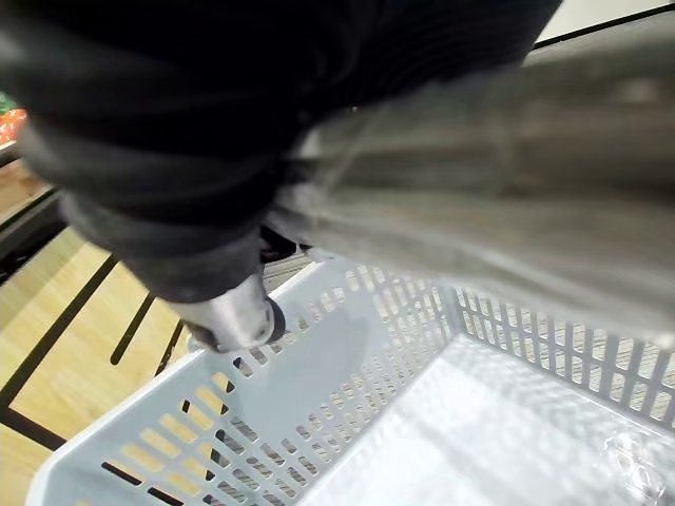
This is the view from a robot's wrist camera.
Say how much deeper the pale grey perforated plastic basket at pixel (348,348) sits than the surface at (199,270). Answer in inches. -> 7.4
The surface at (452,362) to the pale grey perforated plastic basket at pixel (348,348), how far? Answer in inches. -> 5.0
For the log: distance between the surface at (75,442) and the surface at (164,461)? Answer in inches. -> 2.0
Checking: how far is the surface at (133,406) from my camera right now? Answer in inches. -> 7.6
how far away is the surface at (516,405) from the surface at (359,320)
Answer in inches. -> 5.9
